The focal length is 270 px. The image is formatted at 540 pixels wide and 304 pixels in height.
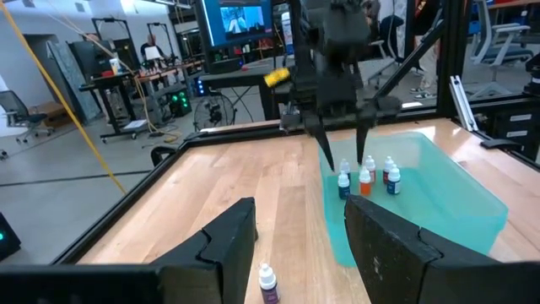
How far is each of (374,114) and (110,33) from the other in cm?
564.6

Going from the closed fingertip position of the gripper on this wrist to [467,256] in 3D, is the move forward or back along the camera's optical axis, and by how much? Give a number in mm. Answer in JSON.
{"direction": "back", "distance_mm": 51}

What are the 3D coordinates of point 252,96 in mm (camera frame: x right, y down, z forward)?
(-267, -789, 3714)

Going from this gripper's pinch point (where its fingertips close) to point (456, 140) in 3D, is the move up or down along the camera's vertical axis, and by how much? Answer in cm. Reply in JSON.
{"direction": "up", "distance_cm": 4.9}

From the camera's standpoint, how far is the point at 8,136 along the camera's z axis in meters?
4.612

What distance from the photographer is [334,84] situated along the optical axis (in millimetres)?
367

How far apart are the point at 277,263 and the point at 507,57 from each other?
12.735 feet

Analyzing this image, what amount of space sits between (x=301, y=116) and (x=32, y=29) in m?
5.785

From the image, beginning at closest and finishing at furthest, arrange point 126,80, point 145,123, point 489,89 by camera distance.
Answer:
point 489,89, point 126,80, point 145,123

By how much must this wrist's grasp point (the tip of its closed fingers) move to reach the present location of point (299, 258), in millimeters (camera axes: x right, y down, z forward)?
(25, 114, 239)

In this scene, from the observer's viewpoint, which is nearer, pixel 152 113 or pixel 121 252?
pixel 121 252

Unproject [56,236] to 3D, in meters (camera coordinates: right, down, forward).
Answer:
(-1.686, 0.639, 2.106)

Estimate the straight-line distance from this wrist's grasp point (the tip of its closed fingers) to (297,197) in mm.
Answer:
376

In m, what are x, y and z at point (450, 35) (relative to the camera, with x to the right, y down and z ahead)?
(0.422, -0.283, 0.638)

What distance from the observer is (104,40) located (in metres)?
4.478

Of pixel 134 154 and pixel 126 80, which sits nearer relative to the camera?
pixel 134 154

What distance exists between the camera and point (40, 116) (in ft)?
15.599

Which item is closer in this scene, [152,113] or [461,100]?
[461,100]

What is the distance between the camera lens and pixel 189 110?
4.875 metres

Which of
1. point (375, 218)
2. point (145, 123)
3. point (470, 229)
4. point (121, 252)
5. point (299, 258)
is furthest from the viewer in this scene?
point (145, 123)

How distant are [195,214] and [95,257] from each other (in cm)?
16.0

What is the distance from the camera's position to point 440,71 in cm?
68.5

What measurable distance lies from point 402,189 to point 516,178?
172mm

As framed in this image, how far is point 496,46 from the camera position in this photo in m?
2.979

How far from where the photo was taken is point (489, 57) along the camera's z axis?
299.0 cm

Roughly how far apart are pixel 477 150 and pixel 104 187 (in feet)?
10.417

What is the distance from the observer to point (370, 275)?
83 millimetres
